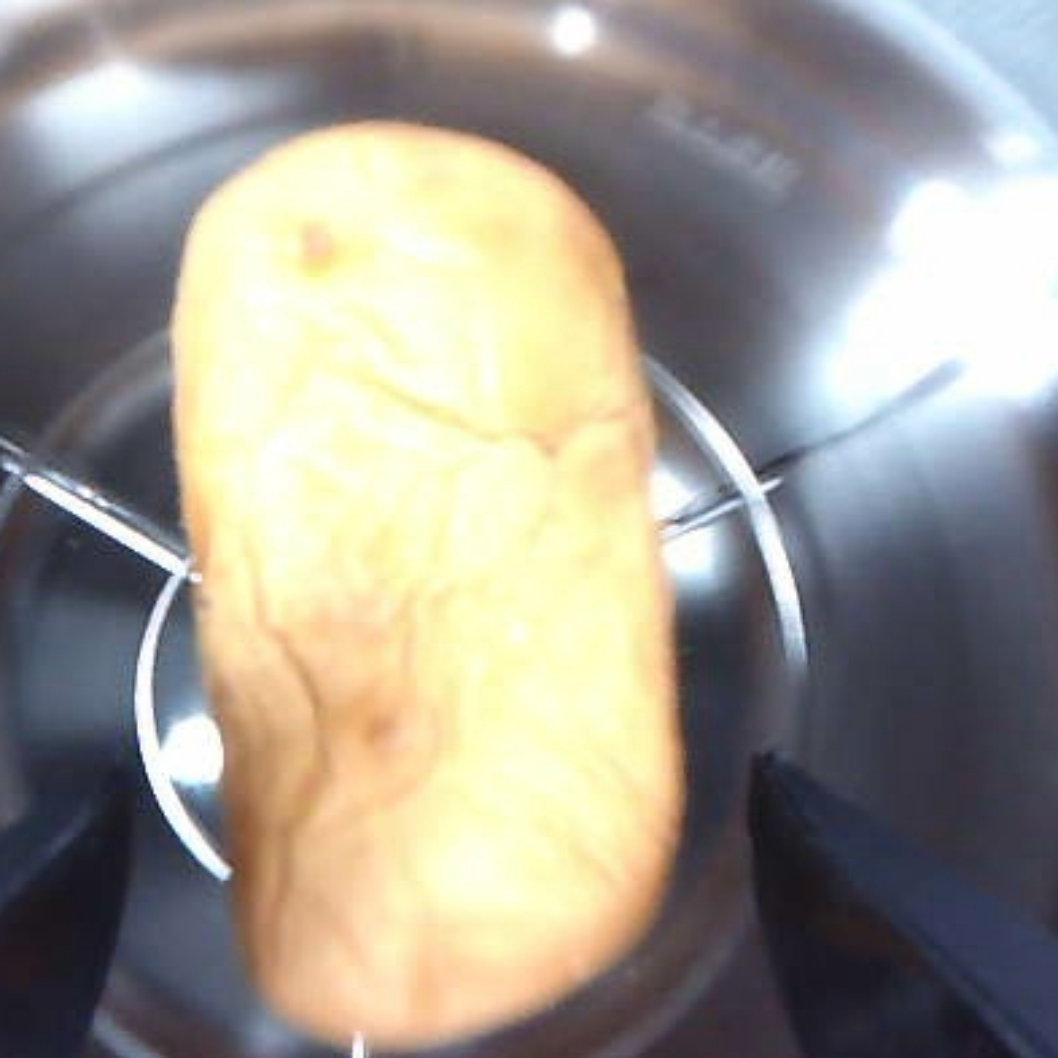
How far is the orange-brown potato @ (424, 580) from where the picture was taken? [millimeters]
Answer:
107 mm
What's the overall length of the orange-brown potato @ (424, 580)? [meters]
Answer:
0.085 m
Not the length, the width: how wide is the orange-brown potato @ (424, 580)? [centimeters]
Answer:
4.4 cm
